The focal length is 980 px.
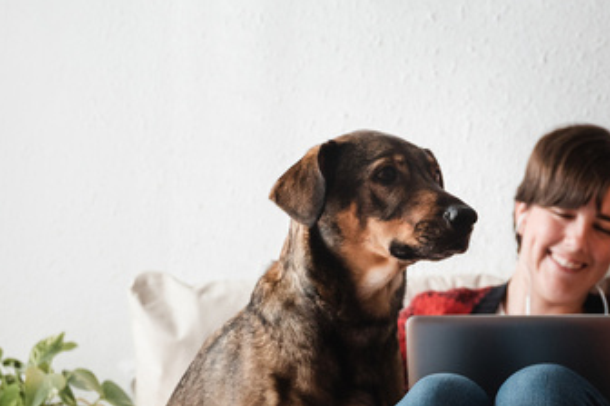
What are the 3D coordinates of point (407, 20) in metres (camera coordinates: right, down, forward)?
(0.23, -0.40, 2.19)

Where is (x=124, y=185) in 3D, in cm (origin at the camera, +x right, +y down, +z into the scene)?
(-41, -4, 221)

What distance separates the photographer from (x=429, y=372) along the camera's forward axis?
3.94 feet

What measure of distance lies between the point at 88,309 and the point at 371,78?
817 millimetres

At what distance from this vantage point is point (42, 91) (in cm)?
225

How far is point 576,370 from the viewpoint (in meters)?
1.16

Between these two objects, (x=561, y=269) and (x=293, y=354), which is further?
(x=561, y=269)

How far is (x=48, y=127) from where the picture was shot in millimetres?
2240

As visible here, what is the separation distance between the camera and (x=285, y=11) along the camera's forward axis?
87.0 inches

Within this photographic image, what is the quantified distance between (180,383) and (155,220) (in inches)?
27.0

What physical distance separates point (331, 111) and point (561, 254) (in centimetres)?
73

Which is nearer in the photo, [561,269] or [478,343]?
[478,343]

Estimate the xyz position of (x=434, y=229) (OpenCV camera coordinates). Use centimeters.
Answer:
(17, 4, 131)

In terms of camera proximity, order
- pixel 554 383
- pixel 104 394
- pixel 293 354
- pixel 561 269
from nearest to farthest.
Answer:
pixel 554 383
pixel 293 354
pixel 561 269
pixel 104 394

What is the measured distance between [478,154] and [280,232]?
18.3 inches

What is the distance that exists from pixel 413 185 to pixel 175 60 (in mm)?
1005

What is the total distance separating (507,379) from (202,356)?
1.82ft

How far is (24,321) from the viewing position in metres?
2.21

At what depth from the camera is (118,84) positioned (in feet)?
7.34

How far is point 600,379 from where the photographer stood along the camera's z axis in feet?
3.84

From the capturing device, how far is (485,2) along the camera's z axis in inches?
85.6

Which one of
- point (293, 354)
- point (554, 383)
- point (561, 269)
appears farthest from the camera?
point (561, 269)
